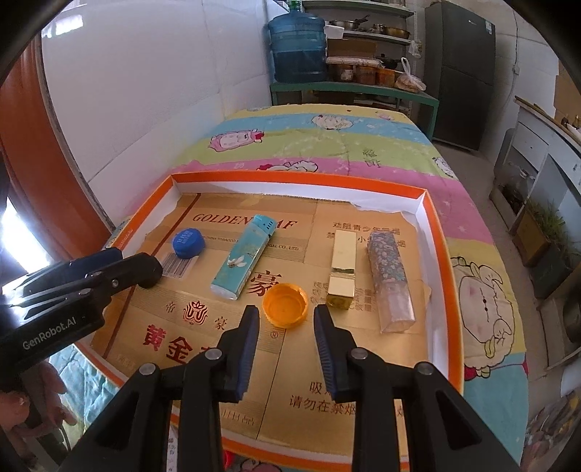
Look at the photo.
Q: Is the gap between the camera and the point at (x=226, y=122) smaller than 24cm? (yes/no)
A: no
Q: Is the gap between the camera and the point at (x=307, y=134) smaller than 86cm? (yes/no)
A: yes
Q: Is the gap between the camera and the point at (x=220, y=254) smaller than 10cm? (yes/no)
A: no
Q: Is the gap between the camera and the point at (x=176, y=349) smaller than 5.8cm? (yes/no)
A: no
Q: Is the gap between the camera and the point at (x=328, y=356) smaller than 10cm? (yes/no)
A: yes
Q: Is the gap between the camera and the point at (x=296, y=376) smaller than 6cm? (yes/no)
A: no
